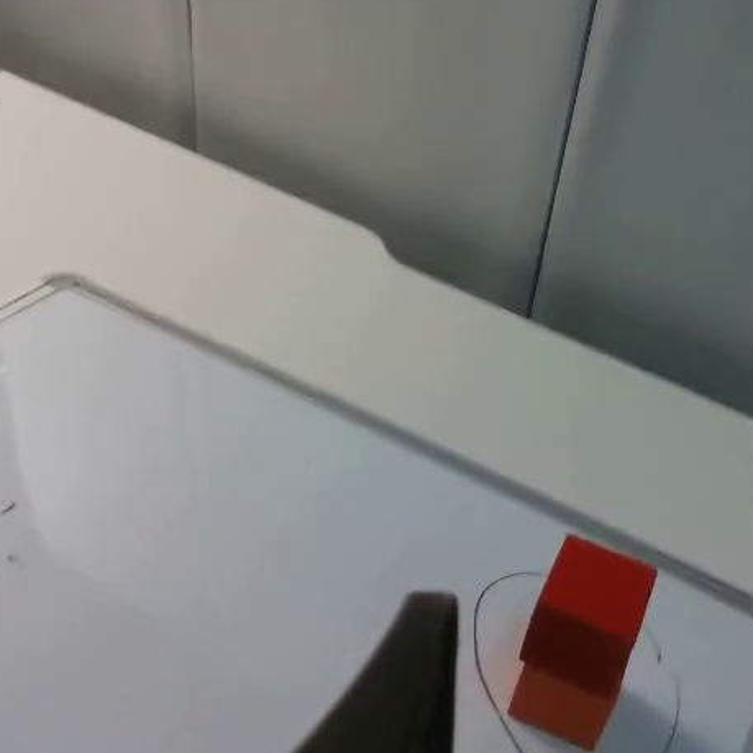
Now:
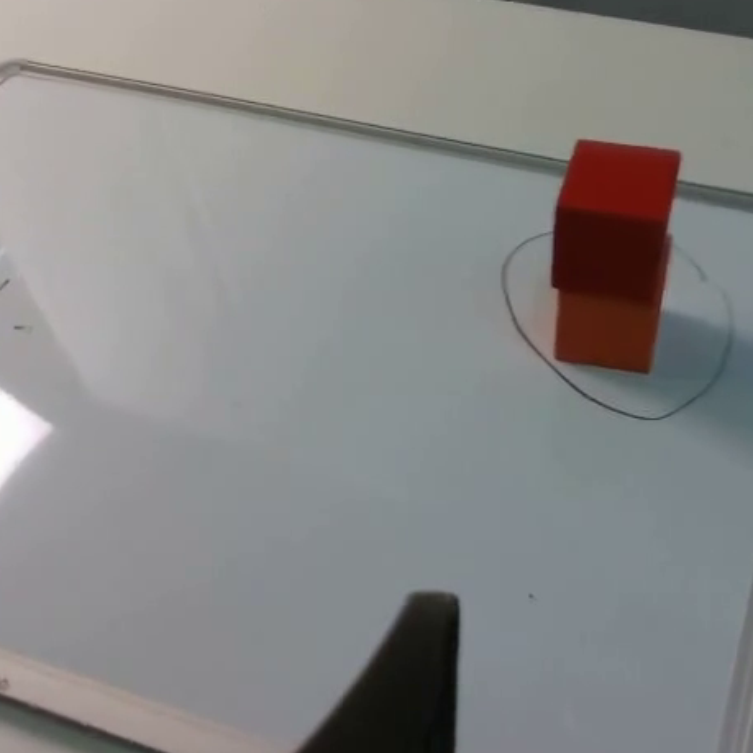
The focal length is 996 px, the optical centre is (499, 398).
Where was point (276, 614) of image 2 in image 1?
out of view
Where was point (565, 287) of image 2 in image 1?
[531, 663]
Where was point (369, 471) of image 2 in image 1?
out of view
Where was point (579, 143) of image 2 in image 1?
[570, 538]
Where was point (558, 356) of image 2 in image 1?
[511, 713]
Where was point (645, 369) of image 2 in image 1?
[590, 747]
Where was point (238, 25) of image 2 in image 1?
[285, 286]
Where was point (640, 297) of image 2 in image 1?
[598, 691]
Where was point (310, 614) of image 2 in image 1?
out of view
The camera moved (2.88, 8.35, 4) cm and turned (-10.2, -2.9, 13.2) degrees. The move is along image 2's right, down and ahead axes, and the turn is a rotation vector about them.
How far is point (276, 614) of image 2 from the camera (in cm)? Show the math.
In image 1: out of view, so can't triangulate
Estimated depth ≈ 41.7 cm
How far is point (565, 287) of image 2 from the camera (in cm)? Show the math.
In image 1: (531, 663)
Lens distortion: small
Corrected for the turn = (531, 663) rotated by (10.2, 2.9, -13.2) degrees = (618, 463)
Parallax in y = 463 - 287 = 176 px
Pixels from centre = 463 - 398 = 65 px
Depth = (focal length · move down - pixels from centre · move ahead) / parallax = (996 · 8.35 - 65 · 4) / 176 = (8316.6 - 260) / 176 = 8056.6 / 176 = 45.8 cm
